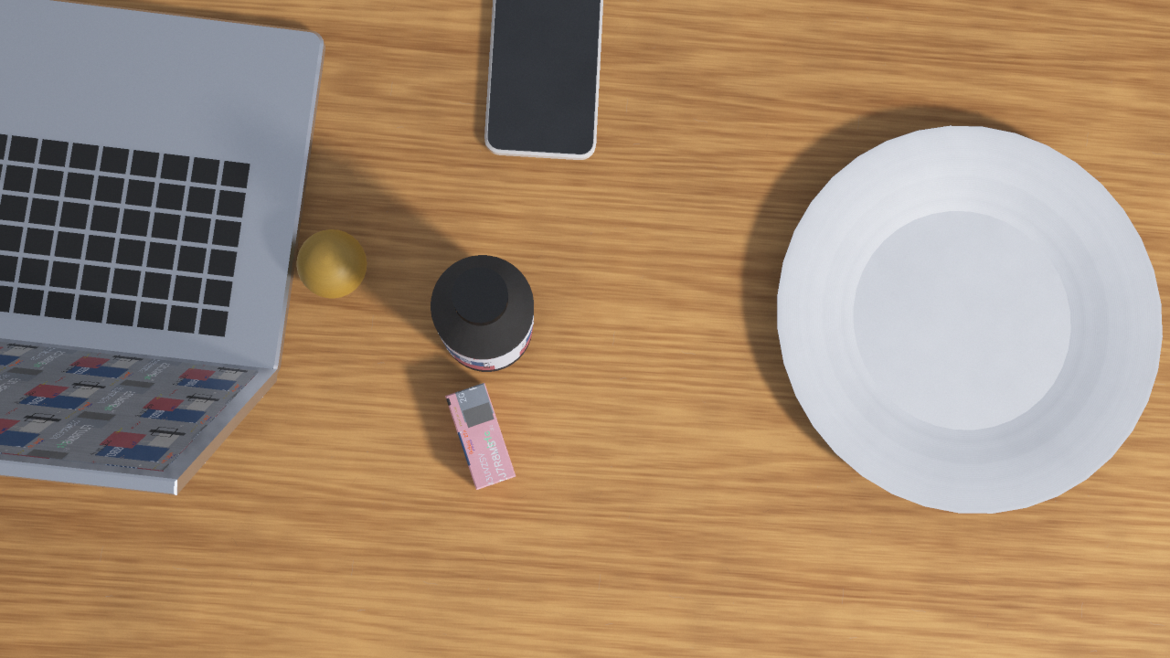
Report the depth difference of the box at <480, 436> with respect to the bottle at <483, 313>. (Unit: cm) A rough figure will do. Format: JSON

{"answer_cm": 10}

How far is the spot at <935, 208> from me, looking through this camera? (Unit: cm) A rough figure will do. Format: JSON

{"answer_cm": 83}

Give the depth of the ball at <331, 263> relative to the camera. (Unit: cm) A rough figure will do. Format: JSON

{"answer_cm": 77}

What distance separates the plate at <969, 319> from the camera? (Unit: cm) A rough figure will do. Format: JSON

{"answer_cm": 82}

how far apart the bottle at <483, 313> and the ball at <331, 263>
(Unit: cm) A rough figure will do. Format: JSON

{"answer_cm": 14}

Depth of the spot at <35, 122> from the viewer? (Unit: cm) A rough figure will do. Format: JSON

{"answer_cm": 80}

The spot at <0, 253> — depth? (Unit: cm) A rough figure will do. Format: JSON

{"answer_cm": 79}

